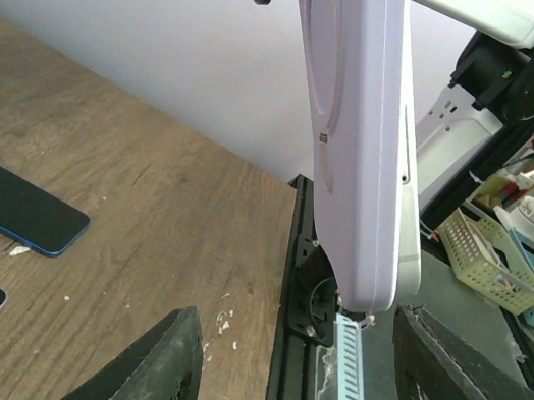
Q1. How far does the TCP still need to travel forward to reach the level of the blue-edged phone at (x=1, y=201)?
(A) 0.157 m
(B) 0.044 m
(C) 0.083 m
(D) 0.298 m
A1. (D)

Q2. Relative to my gripper, is the blue-edged phone at (x=1, y=201) on the left or the right?
(A) right
(B) left
A2. (B)

